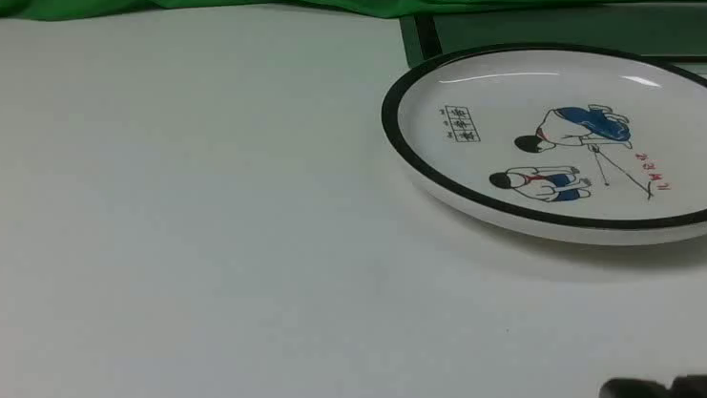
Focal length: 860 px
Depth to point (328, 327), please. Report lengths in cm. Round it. 34cm
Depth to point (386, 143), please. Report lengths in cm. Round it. 42cm
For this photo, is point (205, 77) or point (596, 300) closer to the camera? point (596, 300)
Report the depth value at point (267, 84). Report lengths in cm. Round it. 52cm
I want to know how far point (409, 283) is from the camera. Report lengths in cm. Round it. 36cm
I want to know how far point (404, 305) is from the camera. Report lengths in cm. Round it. 35cm
